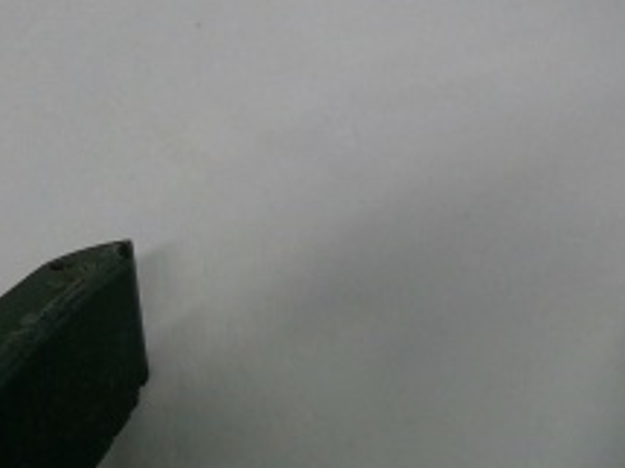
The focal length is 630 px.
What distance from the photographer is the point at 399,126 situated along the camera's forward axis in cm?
12.2

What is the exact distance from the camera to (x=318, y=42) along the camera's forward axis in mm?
133

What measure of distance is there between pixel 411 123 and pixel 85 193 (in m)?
0.063

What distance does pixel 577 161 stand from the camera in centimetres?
11.4

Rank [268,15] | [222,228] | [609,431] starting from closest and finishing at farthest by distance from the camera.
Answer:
[609,431] → [222,228] → [268,15]

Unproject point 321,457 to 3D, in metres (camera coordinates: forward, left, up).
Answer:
(0.097, -0.002, -0.034)

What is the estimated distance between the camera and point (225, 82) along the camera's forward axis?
0.430ft

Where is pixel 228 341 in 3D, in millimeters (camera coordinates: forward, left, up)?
(107, 14, -18)

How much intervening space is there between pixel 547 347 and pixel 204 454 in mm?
57

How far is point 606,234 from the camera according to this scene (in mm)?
107

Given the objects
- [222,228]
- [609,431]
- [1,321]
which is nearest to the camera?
[1,321]

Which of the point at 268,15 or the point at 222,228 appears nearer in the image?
the point at 222,228

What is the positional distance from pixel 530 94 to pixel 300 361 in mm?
69

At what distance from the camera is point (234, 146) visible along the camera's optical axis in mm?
124

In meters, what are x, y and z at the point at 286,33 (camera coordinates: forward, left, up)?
(0.135, 0.005, 0.043)

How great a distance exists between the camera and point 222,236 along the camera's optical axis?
11.6 cm

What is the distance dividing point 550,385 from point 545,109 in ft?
0.178

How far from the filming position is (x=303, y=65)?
131 millimetres

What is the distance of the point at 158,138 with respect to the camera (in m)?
0.127

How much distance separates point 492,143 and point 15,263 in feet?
0.295

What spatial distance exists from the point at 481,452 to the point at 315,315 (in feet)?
0.113

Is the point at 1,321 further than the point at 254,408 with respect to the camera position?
No

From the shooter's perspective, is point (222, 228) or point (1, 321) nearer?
point (1, 321)
